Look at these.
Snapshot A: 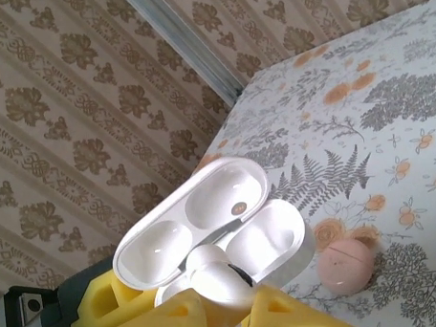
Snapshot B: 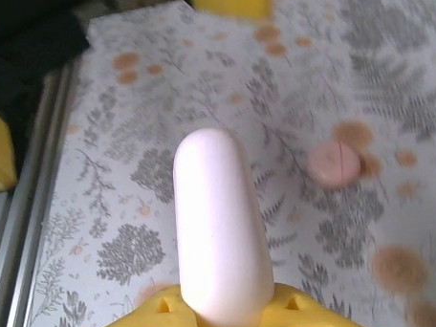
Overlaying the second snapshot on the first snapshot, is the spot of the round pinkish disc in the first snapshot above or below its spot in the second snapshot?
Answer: below
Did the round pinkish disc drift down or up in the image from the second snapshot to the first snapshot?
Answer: down
